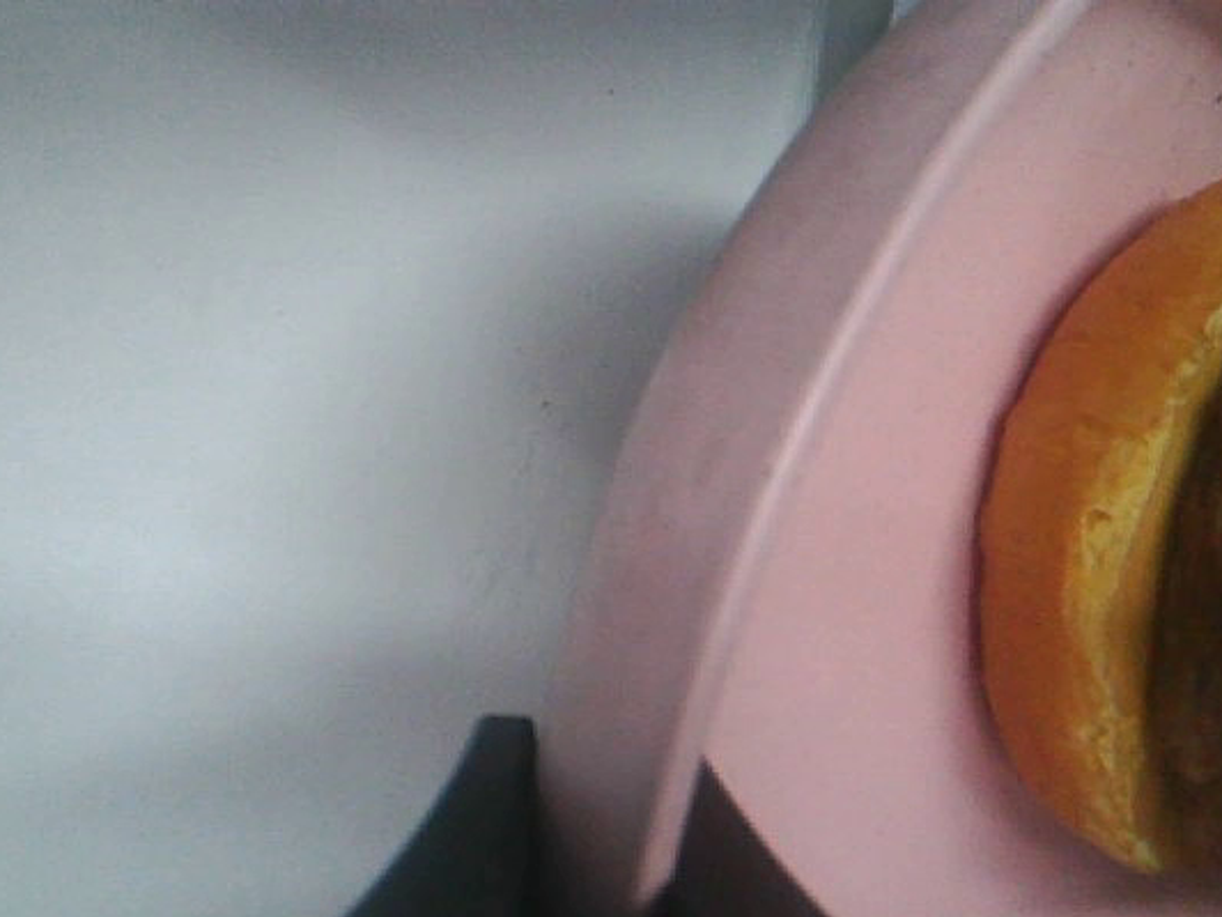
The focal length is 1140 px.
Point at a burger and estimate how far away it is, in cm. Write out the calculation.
Pixel: (1128, 578)
Endpoints: (1143, 230), (1143, 872)
Span in the image = 872 - 230 = 642 px
Physical span: about 7.8 cm
Depth = focal length * physical span / span in the image = 1140 * 7.8 / 642 = 13.9 cm
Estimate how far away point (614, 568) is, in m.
0.091
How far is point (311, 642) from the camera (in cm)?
20.0
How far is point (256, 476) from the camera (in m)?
0.191
